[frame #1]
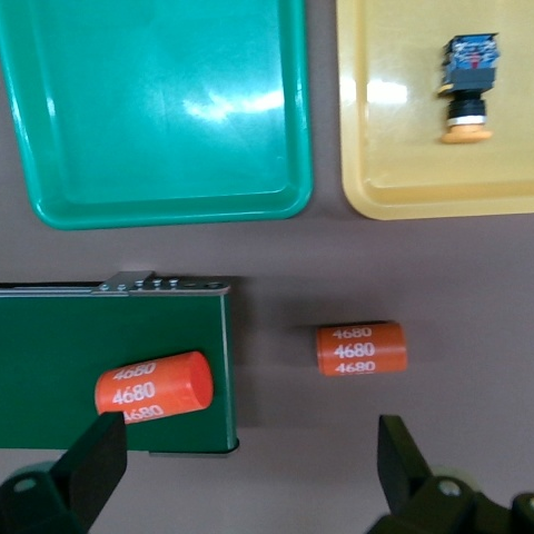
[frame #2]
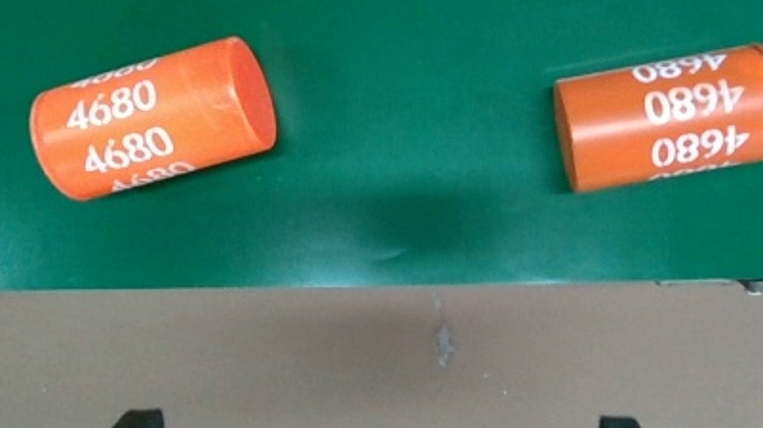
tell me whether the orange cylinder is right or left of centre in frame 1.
left
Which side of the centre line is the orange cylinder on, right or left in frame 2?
left
